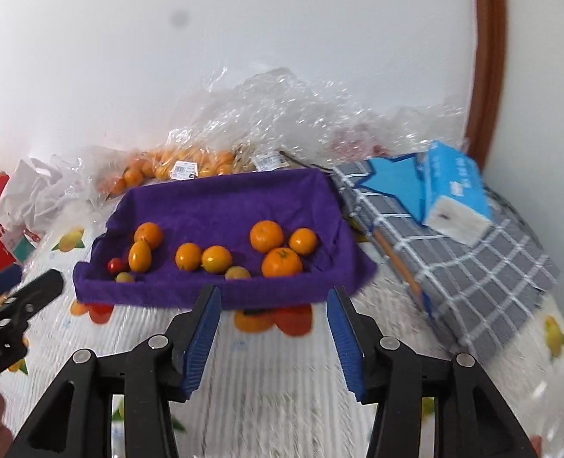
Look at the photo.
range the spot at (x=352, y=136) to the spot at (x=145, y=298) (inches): 17
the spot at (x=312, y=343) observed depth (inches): 10
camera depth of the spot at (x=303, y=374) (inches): 9
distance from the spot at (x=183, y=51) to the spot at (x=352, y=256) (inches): 19
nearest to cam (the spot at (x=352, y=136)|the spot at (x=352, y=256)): spot at (x=352, y=256)
